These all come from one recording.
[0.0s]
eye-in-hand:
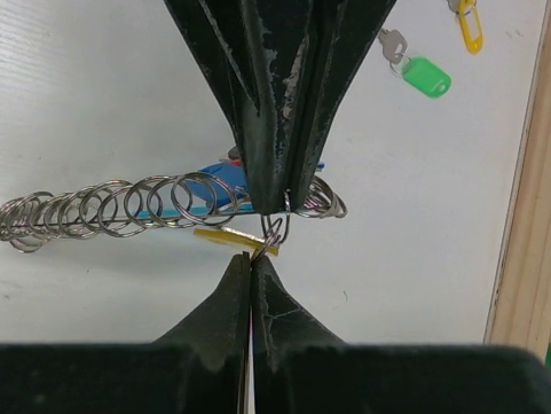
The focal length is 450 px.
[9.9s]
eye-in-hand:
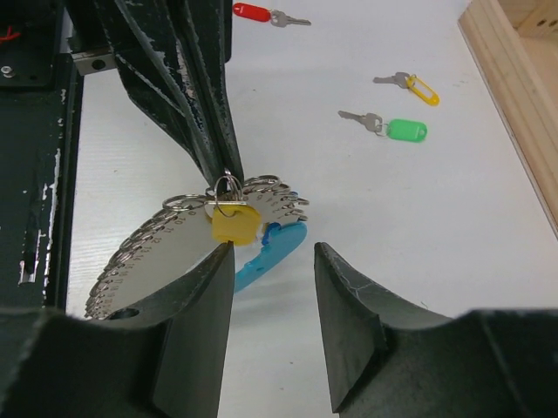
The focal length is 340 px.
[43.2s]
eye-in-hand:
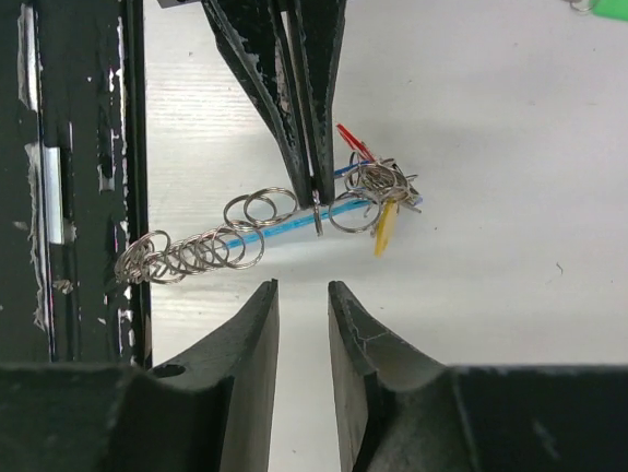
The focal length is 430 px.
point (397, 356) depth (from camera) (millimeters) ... 82
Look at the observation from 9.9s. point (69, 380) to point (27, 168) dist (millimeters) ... 331
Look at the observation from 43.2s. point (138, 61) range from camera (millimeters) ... 302
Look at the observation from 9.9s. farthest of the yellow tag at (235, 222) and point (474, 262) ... point (474, 262)
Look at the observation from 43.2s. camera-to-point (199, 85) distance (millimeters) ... 304
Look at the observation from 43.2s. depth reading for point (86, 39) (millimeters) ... 297
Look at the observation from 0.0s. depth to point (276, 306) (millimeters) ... 97
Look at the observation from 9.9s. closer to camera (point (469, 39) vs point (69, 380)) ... point (69, 380)
